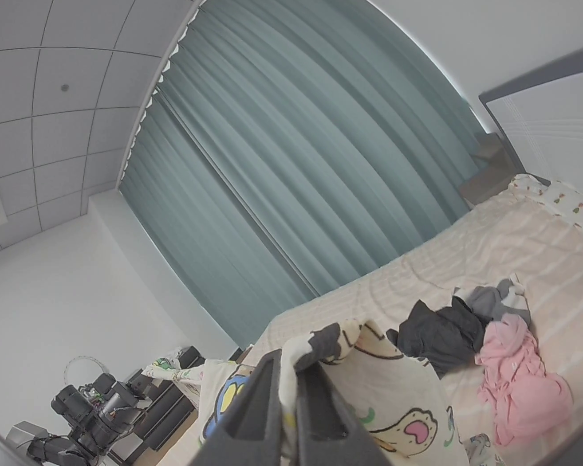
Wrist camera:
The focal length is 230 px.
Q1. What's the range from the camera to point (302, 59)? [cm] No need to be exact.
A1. 132

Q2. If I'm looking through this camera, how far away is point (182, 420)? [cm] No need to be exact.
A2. 191

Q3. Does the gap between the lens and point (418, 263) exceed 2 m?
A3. no

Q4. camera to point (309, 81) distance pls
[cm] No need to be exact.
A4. 137

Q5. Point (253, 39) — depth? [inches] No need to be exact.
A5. 54

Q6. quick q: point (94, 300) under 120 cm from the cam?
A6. no

